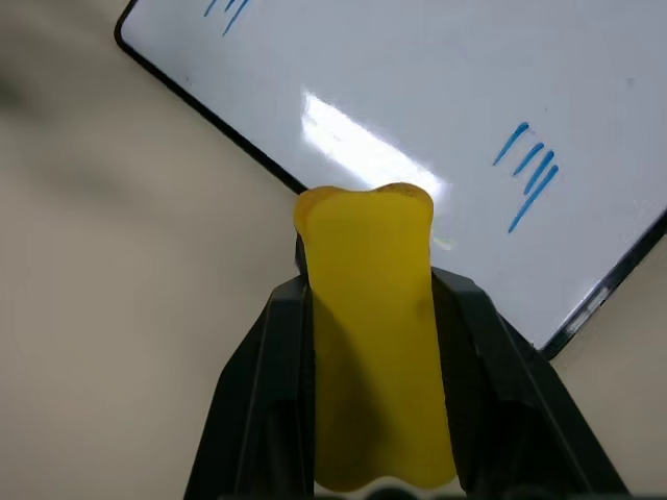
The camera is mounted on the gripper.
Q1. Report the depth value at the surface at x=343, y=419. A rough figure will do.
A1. 9 centimeters

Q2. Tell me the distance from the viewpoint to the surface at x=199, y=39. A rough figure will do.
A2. 21 centimeters

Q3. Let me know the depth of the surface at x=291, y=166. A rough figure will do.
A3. 19 centimeters

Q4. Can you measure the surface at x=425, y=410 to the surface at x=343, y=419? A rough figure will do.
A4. 2 centimeters

